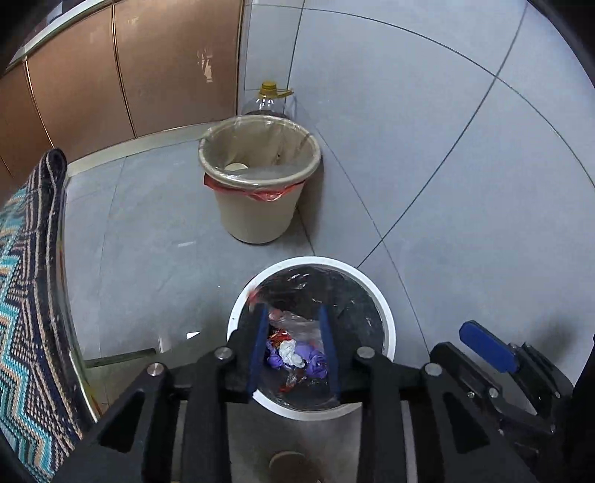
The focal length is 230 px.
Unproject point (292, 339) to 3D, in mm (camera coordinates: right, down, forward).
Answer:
(-4, 175, 424)

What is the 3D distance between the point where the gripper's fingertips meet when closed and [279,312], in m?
0.306

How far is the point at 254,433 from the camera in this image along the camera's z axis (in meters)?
0.401

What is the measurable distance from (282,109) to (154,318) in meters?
0.679

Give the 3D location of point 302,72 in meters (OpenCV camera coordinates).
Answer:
(0.023, -0.475, 0.474)

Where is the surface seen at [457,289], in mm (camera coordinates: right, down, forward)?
(192, 46, 216)

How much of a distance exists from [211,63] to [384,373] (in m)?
0.925

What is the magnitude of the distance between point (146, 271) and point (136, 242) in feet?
0.380

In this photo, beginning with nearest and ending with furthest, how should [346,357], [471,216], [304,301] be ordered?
[346,357] → [471,216] → [304,301]

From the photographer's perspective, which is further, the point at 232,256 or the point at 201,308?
the point at 232,256

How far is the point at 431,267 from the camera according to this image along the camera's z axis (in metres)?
0.255

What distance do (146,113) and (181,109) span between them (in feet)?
0.484

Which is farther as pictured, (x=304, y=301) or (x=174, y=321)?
(x=174, y=321)

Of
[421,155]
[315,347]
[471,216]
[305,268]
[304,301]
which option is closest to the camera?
[471,216]

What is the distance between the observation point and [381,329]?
1.067 feet

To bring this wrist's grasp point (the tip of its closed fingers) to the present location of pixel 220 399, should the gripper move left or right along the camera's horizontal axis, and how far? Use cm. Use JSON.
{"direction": "left", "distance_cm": 2.3}

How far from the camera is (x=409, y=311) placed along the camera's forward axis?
0.308 m

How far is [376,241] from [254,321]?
0.315 metres

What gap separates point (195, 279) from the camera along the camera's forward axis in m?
0.567

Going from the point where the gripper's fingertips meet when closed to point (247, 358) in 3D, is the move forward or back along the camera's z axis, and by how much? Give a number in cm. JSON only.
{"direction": "back", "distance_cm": 5.3}

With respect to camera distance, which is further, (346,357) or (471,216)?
(471,216)

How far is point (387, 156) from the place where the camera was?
0.294 metres

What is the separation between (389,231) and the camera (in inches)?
13.08

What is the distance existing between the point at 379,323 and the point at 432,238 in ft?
0.520

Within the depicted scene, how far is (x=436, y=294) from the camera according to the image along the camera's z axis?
0.252m

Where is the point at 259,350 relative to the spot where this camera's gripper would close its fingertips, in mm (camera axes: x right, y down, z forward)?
(-14, 6, -45)

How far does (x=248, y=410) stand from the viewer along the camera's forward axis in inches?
16.88
